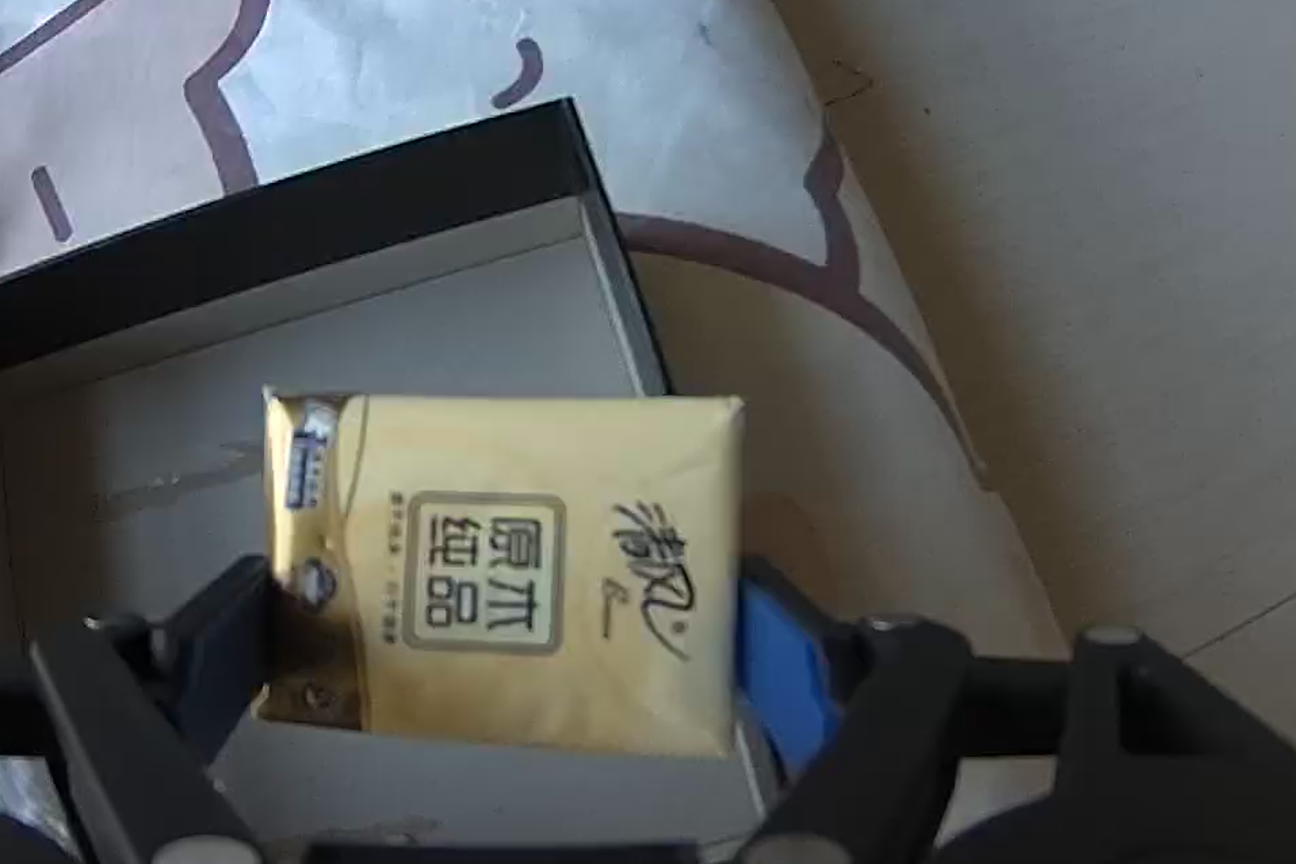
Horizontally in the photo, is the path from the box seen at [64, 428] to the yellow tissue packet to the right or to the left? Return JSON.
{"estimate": "right"}
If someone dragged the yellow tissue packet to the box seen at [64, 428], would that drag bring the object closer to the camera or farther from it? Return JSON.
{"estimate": "farther"}
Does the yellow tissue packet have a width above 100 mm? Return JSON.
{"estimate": false}
